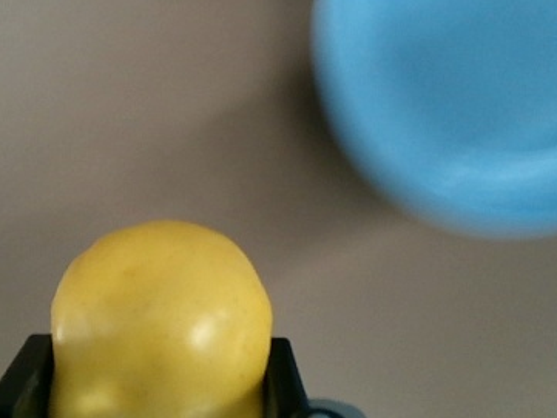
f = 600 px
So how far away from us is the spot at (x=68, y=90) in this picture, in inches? Close to 9.9 inches.
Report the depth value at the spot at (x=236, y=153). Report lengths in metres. 0.274 metres or so.
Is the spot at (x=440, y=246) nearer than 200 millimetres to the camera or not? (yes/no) no
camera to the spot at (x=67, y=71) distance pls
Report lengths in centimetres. Maybe 24.7 centimetres.
